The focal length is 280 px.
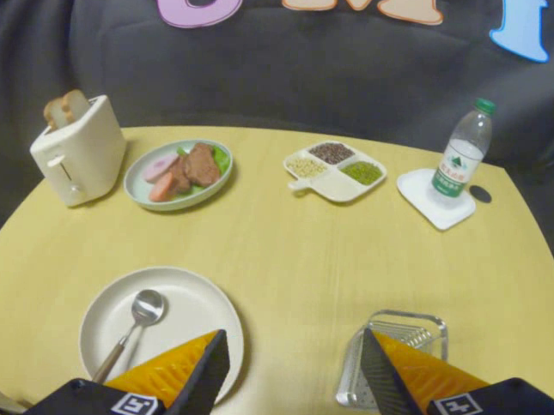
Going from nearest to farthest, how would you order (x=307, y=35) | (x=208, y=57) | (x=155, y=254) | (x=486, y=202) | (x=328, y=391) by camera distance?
1. (x=328, y=391)
2. (x=155, y=254)
3. (x=486, y=202)
4. (x=307, y=35)
5. (x=208, y=57)

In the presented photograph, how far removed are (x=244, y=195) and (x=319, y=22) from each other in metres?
0.465

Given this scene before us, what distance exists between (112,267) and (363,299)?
0.371 metres

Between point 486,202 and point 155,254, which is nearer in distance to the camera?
point 155,254

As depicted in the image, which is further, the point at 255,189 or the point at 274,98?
the point at 274,98

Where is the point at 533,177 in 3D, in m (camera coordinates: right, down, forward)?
(0.679, -0.120, 0.516)

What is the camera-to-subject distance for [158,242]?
408mm

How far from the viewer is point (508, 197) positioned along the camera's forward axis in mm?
455

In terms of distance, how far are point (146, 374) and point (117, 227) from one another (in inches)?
16.38

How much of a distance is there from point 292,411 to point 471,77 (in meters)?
0.773

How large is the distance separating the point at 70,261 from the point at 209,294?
285 millimetres

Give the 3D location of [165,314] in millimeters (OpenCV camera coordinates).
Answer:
(-144, 149, 311)

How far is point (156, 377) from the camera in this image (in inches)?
3.38

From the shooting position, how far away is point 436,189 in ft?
1.393

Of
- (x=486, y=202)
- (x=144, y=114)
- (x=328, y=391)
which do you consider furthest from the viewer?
(x=144, y=114)

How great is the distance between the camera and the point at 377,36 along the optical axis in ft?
1.554

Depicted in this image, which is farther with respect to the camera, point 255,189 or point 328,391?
point 255,189

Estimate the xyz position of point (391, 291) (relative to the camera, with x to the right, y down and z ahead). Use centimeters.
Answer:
(14.7, 12.4, 32.7)

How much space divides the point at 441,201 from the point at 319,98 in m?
0.398

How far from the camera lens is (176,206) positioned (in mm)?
436

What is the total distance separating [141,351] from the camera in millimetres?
270

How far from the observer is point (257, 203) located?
46.1 centimetres

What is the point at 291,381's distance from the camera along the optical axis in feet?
0.824
